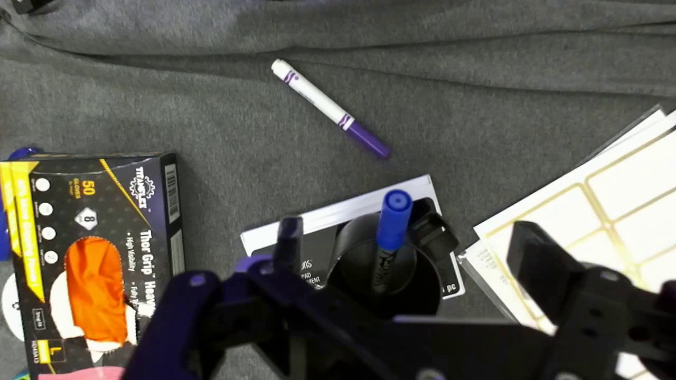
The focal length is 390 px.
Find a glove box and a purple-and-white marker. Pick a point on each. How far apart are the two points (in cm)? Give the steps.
Glove box: at (105, 237), depth ≈ 34.0 cm
Purple-and-white marker: at (330, 107), depth ≈ 36.1 cm
Difference in the image plane ≈ 23.0 cm
Depth difference = 36.1 - 34.0 = 2.1 cm
Straight-line distance = √(difference in the image plane² + depth difference²) = √(23.0² + 2.1²) = 23.1 cm
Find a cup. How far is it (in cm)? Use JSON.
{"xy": [420, 283], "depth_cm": 31.5}
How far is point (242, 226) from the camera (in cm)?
39.8
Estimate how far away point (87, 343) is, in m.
0.350
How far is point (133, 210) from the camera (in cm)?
34.2
